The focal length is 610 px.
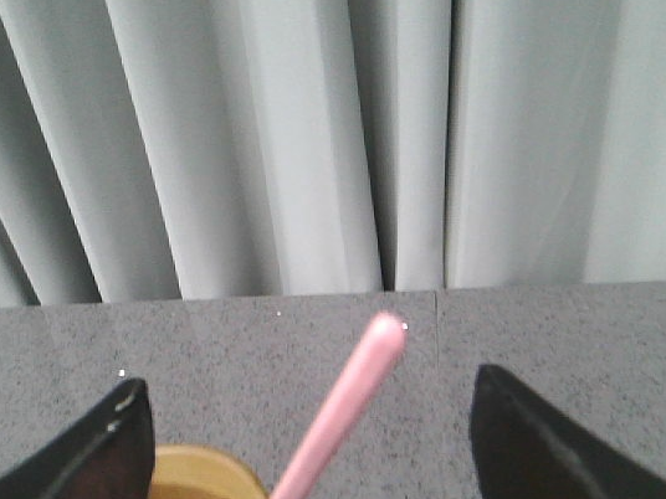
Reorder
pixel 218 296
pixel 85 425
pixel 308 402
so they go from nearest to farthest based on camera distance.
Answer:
pixel 85 425 < pixel 308 402 < pixel 218 296

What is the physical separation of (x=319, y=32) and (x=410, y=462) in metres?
0.294

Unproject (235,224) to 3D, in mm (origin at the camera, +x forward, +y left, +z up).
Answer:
(548, 88, 23)

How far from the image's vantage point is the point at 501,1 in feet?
1.374

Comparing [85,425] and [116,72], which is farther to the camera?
[116,72]

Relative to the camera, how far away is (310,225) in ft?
1.708

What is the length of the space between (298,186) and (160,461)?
0.319 meters

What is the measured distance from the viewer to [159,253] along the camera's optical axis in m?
0.581

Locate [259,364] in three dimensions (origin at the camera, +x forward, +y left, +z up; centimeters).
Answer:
(46.2, 5.6, -8.7)

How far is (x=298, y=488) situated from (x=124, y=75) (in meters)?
0.438

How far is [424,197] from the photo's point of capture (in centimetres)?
48.8

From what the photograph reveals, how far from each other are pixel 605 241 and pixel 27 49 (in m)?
0.495

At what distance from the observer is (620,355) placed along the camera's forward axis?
0.427 m

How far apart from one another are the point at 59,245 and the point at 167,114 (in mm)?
192

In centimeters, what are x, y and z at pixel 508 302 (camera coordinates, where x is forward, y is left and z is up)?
(49.6, -14.0, -4.2)

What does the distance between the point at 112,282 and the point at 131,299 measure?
0.087 ft

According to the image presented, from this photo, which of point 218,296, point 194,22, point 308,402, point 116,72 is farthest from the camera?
point 218,296

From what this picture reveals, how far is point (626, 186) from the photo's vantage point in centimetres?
50.6

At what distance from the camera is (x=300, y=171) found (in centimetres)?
49.7

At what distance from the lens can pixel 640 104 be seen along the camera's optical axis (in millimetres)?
474

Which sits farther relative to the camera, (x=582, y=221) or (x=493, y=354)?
(x=582, y=221)

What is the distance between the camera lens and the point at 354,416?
0.138 meters

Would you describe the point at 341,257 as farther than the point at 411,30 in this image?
Yes
